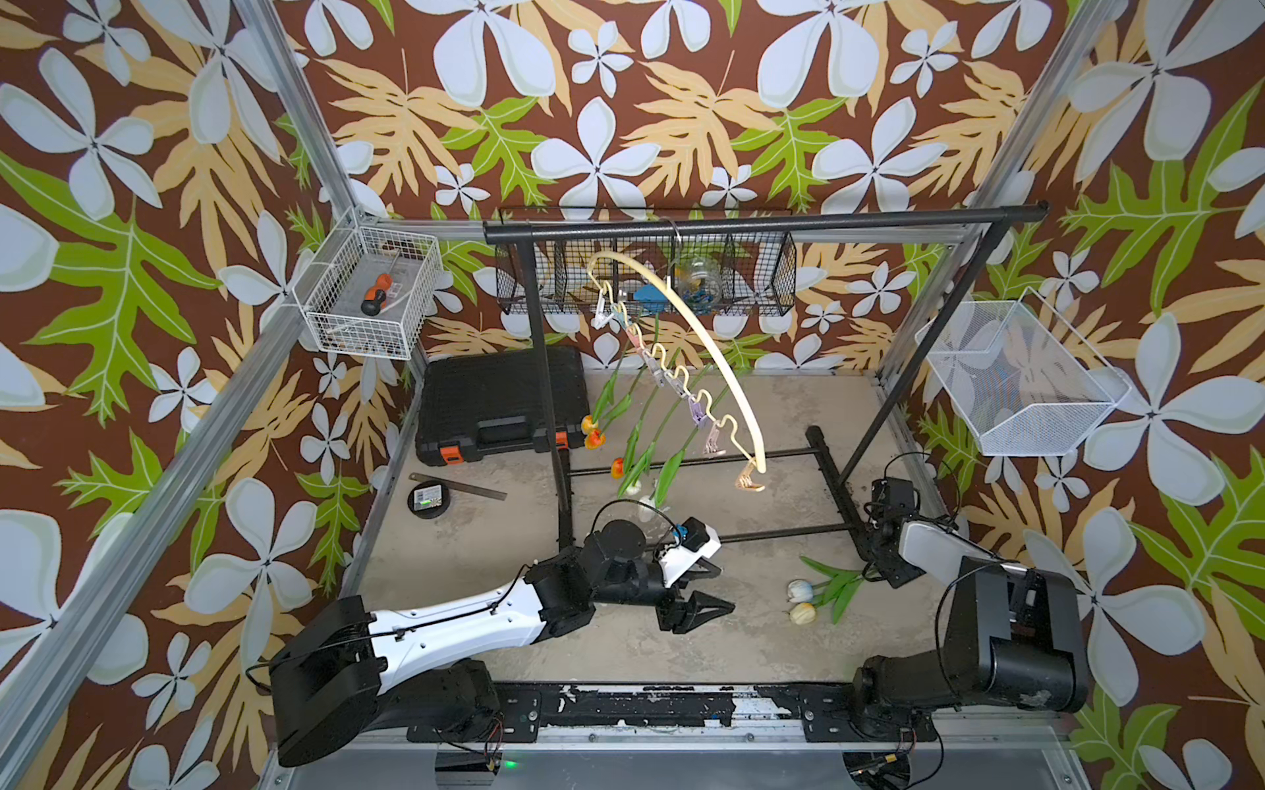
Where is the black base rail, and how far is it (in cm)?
(586, 711), 76.8 cm
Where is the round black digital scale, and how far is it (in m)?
(427, 500), 0.977 m
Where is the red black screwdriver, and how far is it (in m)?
(373, 302), 0.810 m
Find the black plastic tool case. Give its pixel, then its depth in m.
(477, 402), 1.068 m
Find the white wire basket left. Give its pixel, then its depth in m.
(367, 293), 0.818 m
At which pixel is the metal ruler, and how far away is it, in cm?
(469, 489), 101.8 cm
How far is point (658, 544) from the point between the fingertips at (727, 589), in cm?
14.6
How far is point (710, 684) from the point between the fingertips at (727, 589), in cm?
22.0
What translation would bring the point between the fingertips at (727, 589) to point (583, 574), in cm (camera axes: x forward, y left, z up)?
-9.4, 19.4, 5.1
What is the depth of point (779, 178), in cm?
88.9
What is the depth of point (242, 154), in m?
0.682
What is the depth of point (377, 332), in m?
0.787
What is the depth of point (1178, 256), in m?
0.590
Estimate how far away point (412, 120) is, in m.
0.812
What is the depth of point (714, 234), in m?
0.512
